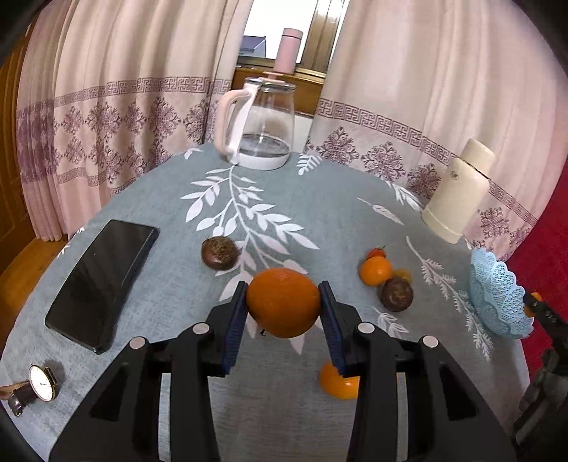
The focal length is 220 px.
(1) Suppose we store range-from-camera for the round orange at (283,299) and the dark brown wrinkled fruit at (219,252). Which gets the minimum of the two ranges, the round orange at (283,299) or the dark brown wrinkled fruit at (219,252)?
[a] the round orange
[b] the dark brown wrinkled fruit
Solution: [a] the round orange
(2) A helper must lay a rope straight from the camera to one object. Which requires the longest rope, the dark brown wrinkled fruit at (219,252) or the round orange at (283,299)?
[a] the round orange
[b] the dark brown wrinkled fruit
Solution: [b] the dark brown wrinkled fruit
